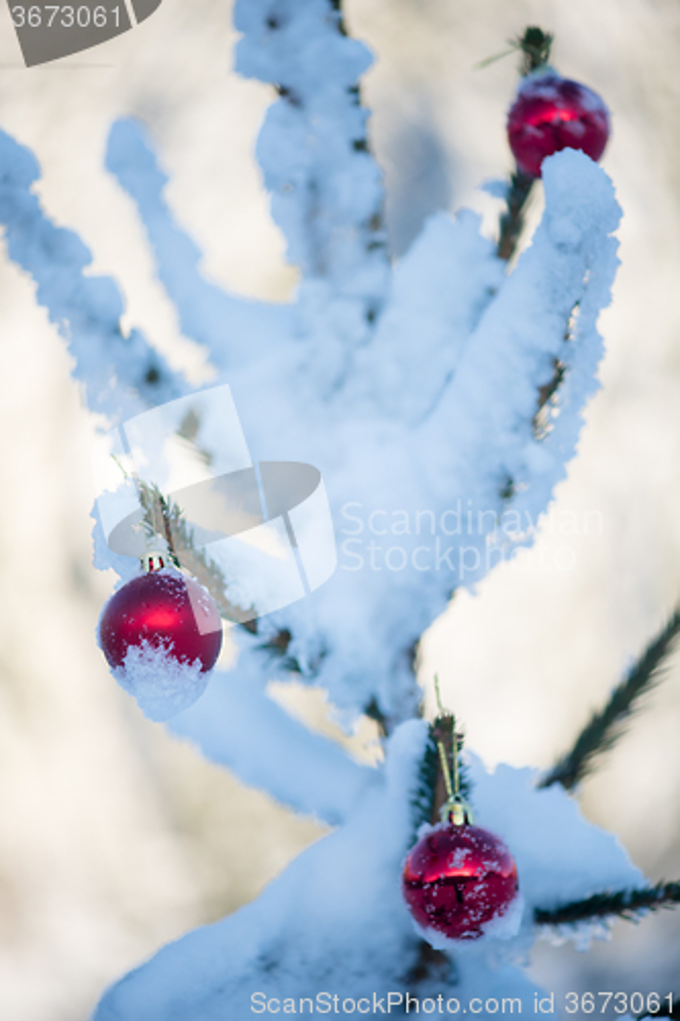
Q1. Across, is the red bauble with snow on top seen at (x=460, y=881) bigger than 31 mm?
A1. Yes

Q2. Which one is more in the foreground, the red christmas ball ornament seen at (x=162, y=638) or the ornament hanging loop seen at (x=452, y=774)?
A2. Between the red christmas ball ornament seen at (x=162, y=638) and the ornament hanging loop seen at (x=452, y=774), the one that comes first in depth is the red christmas ball ornament.

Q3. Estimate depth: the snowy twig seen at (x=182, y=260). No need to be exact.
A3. The snowy twig seen at (x=182, y=260) has a depth from the camera of 62 cm.

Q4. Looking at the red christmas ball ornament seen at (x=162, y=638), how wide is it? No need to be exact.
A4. The real width of the red christmas ball ornament seen at (x=162, y=638) is roughly 6 cm.

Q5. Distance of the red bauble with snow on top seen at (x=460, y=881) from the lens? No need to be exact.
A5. Along the camera's viewing axis, the red bauble with snow on top seen at (x=460, y=881) is 49 cm out.

